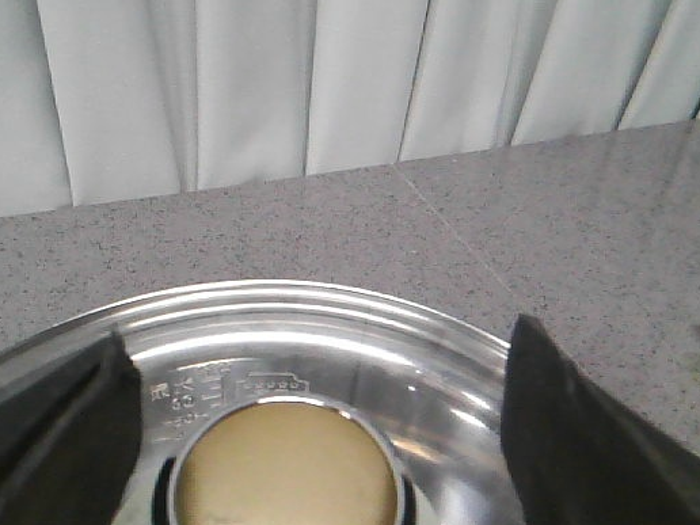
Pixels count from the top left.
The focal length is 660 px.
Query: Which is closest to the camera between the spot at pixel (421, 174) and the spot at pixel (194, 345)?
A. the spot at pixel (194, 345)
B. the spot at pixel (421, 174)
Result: A.
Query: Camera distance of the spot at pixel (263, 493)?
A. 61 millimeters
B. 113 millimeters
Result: B.
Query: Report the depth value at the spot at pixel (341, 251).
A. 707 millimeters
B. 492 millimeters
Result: B.
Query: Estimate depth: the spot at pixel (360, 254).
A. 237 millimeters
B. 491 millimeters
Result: B.
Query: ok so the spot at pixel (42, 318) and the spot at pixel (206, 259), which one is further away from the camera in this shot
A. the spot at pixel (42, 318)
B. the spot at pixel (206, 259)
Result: B.
